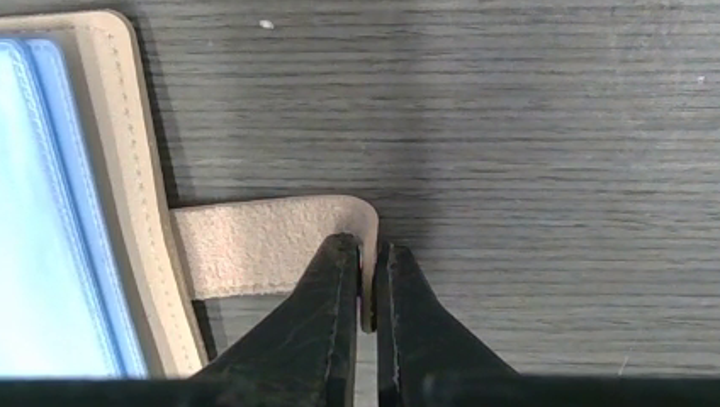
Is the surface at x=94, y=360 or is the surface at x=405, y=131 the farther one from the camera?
The surface at x=94, y=360
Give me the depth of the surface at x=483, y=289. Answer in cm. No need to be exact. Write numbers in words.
Fifteen centimetres
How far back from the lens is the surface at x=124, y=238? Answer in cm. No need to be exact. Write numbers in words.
Fifteen centimetres
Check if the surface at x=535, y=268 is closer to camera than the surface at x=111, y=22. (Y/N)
N
